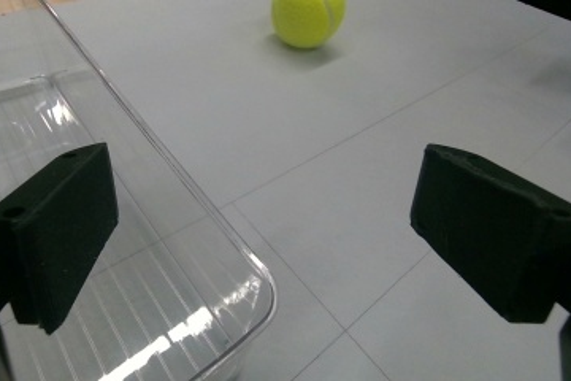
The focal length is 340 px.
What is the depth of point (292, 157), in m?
0.232
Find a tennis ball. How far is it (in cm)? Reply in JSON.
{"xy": [306, 19], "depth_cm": 29.3}
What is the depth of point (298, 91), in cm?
28.5
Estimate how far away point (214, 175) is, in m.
0.212
